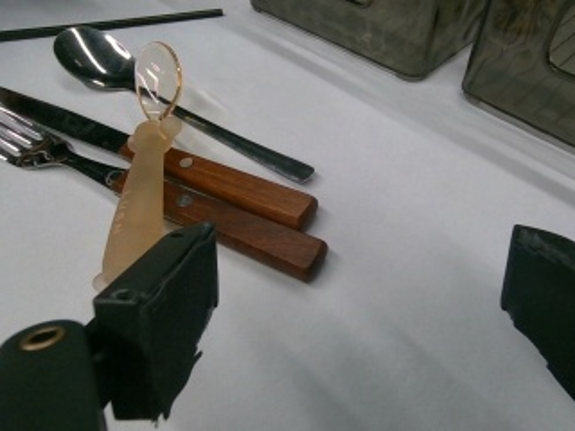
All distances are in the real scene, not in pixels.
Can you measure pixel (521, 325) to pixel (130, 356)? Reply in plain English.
approx 3.1 in

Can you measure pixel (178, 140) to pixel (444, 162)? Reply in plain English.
approx 5.1 in

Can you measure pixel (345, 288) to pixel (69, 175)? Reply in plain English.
approx 5.5 in

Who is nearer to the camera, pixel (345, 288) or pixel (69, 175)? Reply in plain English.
I'd say pixel (345, 288).

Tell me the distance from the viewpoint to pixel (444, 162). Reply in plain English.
Roughly 6.8 in.

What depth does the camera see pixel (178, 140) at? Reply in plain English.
About 7.8 in.

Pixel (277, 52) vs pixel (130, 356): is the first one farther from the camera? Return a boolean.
true

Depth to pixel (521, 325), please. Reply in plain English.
About 3.2 in from the camera.

